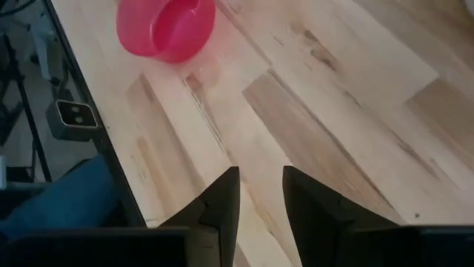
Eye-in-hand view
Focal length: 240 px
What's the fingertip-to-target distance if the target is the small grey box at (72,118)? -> 29.9 cm
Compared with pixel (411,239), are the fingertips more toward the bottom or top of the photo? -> top
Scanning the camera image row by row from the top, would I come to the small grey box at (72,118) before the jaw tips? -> yes
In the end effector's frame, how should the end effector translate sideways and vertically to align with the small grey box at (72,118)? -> 22.5 cm to the left, 3.0 cm down
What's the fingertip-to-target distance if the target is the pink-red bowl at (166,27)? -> 26.7 cm
